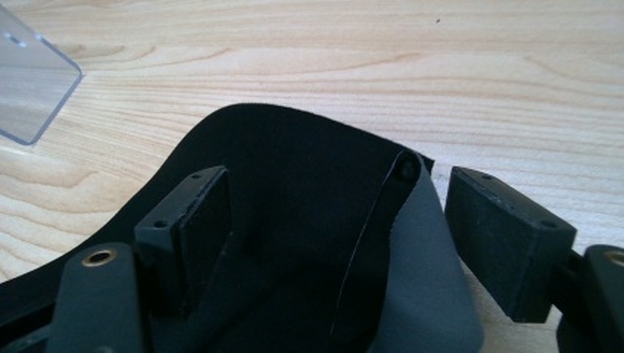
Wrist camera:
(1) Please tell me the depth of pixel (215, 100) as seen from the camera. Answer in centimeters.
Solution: 18.0
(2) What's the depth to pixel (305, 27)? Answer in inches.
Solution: 7.2
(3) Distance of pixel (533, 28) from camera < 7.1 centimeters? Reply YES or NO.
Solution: NO
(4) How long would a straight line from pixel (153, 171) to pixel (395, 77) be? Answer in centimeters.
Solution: 13.3
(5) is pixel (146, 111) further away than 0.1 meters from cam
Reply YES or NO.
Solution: YES
